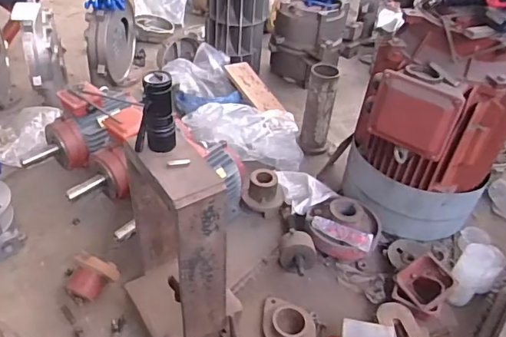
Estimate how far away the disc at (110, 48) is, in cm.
174.3
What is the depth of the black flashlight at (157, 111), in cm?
82.1
